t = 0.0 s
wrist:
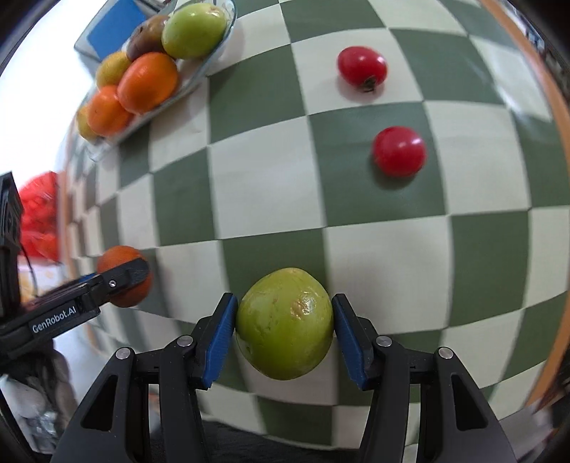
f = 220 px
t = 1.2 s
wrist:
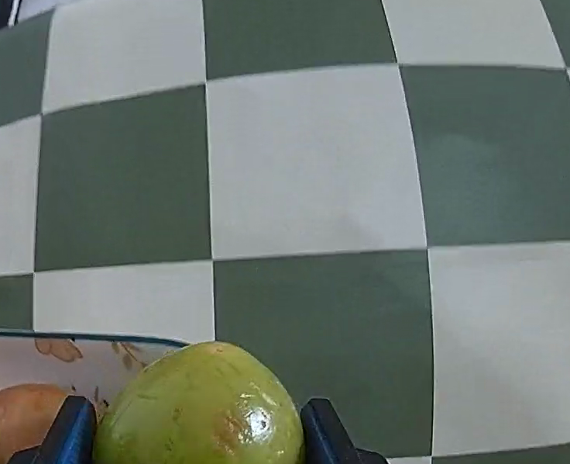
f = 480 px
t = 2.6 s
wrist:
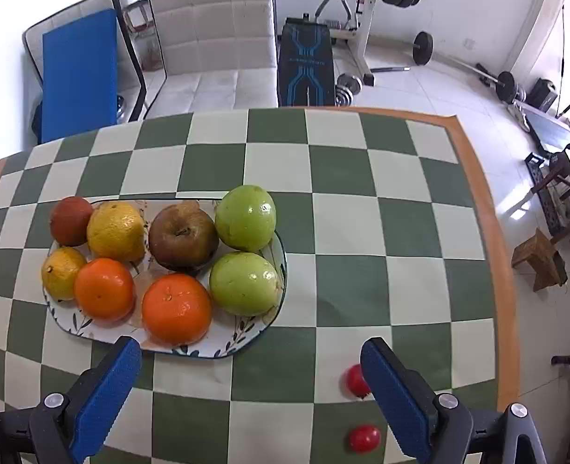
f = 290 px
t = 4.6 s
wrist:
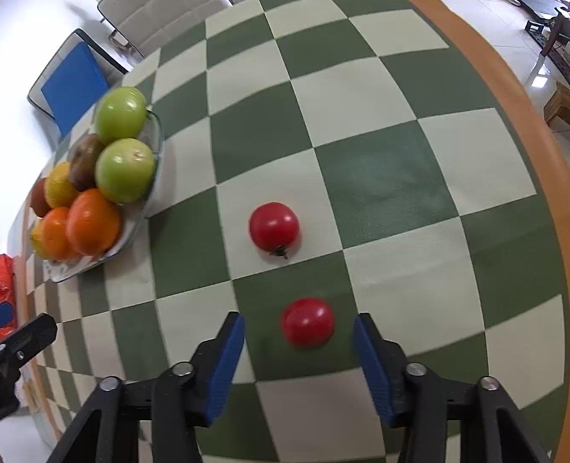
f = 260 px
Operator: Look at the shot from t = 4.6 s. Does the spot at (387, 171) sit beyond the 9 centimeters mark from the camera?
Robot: yes
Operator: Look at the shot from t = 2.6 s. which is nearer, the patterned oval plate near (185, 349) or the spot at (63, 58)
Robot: patterned oval plate near (185, 349)
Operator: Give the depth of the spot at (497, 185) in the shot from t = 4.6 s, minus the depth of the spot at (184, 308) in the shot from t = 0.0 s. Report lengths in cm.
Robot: -5.3
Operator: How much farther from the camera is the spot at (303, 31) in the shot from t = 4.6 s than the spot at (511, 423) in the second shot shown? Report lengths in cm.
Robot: 5.6
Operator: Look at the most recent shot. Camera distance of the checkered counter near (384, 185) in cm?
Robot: 15.7
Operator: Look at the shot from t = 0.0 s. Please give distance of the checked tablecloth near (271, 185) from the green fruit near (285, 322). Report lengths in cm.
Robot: 8.7
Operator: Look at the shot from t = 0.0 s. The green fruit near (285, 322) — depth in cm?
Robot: 9.0
